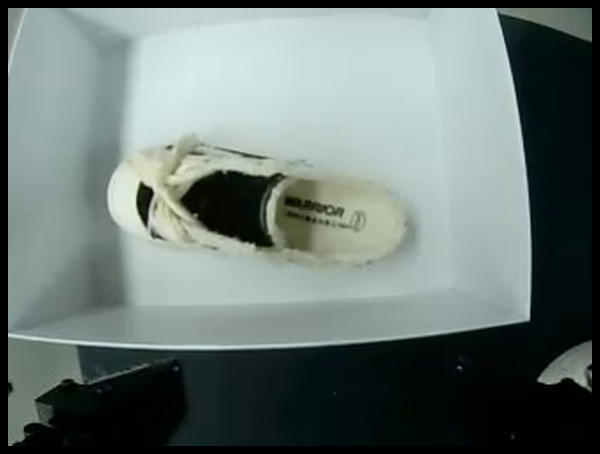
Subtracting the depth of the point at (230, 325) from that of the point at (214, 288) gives 8.4 cm.
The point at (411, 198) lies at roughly 33.9 cm from the camera.
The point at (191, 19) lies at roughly 33.1 cm from the camera.
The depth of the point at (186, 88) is 34.8 cm.
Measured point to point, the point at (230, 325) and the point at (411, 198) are 20.0 cm apart.
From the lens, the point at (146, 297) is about 34.6 cm away.
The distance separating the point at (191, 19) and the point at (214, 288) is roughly 27.6 cm.
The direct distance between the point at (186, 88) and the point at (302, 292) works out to 23.4 cm.
